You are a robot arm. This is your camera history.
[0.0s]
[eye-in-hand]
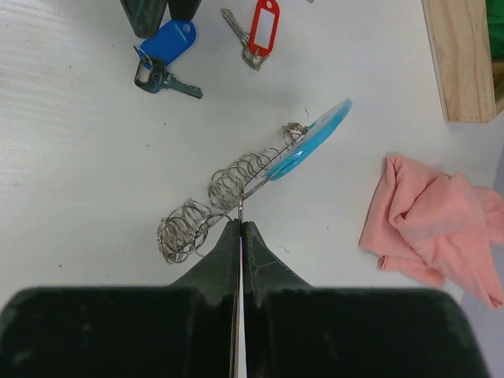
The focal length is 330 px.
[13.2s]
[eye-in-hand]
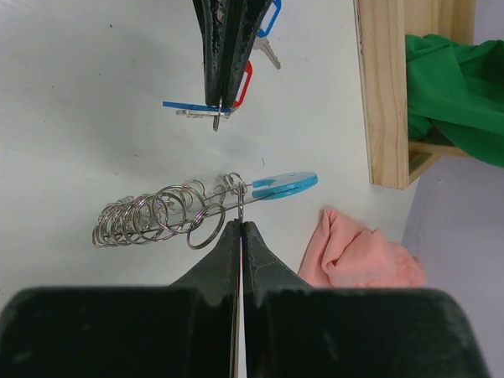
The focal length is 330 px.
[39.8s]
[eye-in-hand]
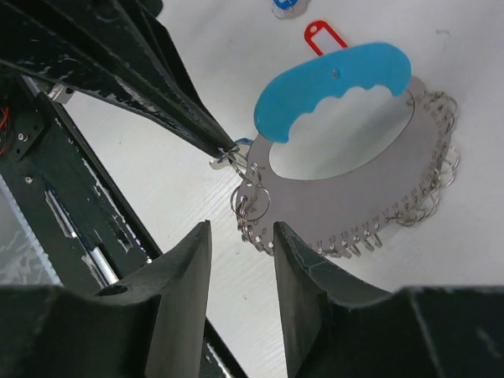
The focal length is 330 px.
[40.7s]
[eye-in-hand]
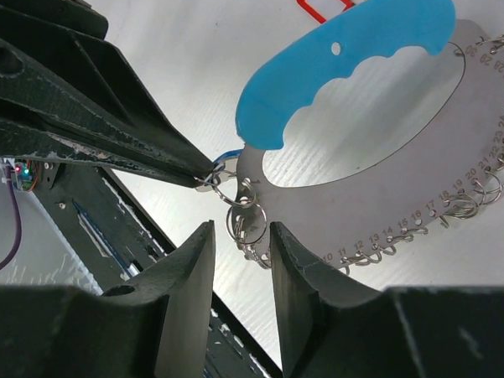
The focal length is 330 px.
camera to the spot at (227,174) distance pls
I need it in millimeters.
151 mm
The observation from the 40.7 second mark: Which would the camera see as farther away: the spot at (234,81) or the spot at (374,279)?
the spot at (234,81)
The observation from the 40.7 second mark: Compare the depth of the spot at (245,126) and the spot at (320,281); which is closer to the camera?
the spot at (320,281)
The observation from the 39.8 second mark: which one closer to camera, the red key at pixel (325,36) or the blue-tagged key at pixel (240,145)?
the blue-tagged key
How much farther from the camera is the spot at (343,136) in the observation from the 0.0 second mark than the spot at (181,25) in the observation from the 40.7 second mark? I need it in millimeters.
52 mm
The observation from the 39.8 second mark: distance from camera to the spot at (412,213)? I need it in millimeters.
245 mm
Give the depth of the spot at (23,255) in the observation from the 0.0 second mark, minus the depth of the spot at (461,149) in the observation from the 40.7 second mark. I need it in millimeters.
30 mm
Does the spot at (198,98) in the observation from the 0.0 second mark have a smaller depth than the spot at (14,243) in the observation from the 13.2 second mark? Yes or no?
no
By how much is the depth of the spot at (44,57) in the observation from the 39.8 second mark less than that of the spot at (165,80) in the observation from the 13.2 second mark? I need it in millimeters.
143 mm
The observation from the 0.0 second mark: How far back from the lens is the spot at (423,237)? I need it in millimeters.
372 mm
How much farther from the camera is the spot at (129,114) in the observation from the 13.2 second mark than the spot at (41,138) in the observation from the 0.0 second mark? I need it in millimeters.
33 mm
